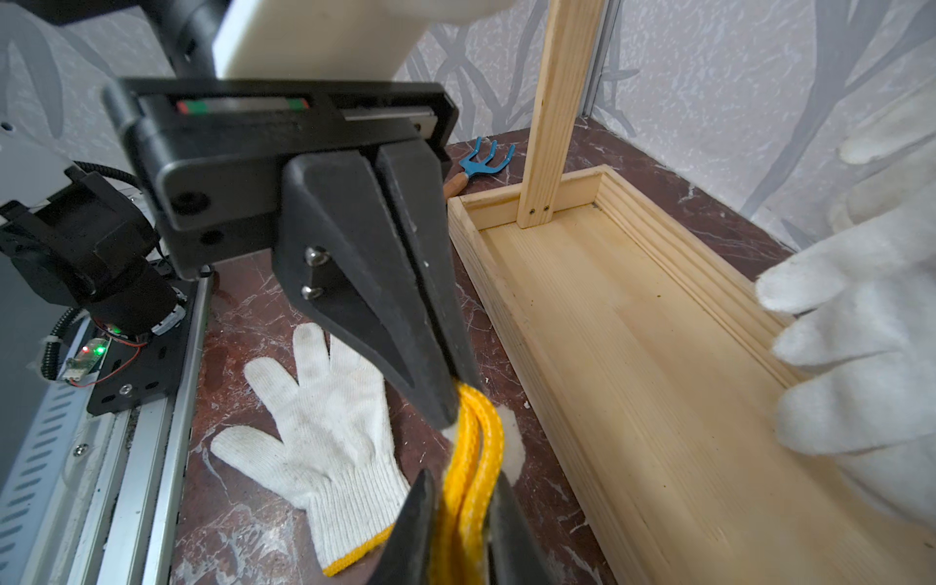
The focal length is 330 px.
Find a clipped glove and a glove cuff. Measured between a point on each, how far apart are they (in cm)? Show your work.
Clipped glove: at (329, 468), depth ≈ 26.1 cm
Glove cuff: at (356, 504), depth ≈ 24.8 cm
Difference in the image plane ≈ 3.2 cm
Depth difference = 26.1 − 24.8 = 1.3 cm
Straight-line distance = √(difference in the image plane² + depth difference²) = √(3.2² + 1.3²) = 3.5 cm
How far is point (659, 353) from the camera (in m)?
0.325
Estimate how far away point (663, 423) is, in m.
0.283
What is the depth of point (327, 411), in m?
0.289
